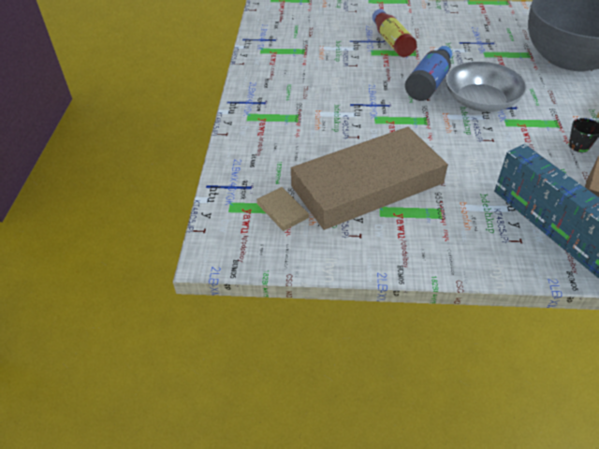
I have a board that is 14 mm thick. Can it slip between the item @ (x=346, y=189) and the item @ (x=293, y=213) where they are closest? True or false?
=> False.
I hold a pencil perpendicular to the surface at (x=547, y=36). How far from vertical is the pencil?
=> 84 degrees.
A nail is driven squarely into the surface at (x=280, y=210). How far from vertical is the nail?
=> 0 degrees.
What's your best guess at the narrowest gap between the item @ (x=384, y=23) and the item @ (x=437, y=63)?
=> 46 mm.
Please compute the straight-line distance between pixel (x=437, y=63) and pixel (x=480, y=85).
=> 98 mm.
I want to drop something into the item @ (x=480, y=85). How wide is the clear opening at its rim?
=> 133 mm.
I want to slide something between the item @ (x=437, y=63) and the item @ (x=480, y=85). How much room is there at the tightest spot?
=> 6 mm.
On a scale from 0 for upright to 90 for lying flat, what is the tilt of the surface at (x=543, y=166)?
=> 90 degrees.
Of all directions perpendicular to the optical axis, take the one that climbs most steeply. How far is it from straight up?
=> 47 degrees.
